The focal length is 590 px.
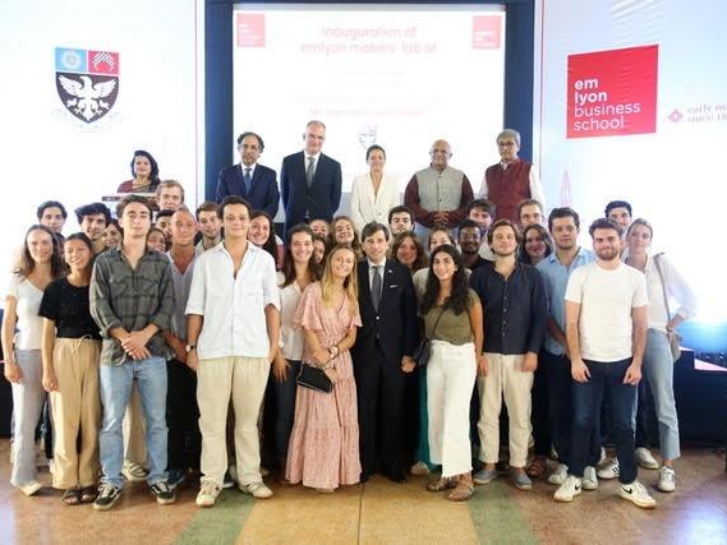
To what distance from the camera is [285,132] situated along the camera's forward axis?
235 inches

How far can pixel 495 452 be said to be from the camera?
3.67m

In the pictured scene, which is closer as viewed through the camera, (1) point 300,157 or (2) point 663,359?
(2) point 663,359

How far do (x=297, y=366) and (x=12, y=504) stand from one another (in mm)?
1773

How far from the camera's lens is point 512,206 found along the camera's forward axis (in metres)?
5.00

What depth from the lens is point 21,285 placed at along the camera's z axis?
3488 millimetres

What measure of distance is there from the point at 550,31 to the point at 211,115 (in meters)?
3.49

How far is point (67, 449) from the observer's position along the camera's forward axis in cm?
333

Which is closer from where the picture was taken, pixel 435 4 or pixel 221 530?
pixel 221 530

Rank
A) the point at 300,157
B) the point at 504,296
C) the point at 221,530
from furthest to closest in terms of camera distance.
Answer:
the point at 300,157
the point at 504,296
the point at 221,530

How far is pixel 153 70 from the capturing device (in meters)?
5.96

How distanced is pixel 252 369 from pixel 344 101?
11.4ft

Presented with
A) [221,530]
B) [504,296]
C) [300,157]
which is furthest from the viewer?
[300,157]

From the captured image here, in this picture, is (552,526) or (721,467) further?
(721,467)

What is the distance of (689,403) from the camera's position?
4486 mm

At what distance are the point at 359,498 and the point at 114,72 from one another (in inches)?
192

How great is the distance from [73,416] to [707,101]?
19.4 ft

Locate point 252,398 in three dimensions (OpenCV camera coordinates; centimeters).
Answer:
(-63, 72, 337)

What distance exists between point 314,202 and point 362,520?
9.16ft

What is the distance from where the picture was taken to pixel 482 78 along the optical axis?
5935 millimetres

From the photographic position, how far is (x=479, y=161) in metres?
5.93

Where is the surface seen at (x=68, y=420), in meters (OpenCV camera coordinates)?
(-1.65, 0.83, 3.30)

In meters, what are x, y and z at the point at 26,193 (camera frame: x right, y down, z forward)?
(-3.36, -0.79, 5.90)
